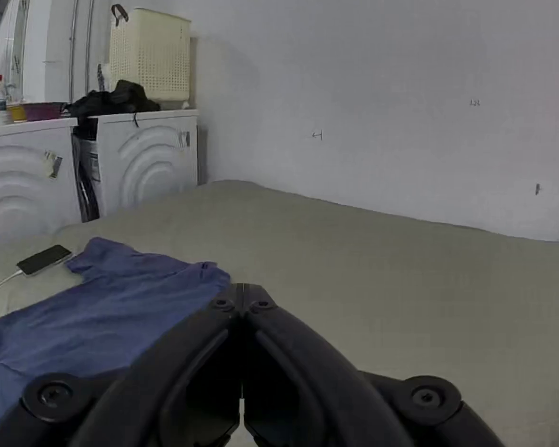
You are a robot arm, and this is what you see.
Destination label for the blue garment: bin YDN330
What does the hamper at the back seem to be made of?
It seems to be made of plastic.
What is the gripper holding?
Nothing.
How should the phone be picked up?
Grip it gently by its edges and watch the attached cable.
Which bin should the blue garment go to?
Bin YDN330
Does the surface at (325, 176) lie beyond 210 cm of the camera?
No
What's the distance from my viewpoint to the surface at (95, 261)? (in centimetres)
55.2
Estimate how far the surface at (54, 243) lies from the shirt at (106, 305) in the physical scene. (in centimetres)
33.2
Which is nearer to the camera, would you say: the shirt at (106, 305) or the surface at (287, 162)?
shirt at (106, 305)
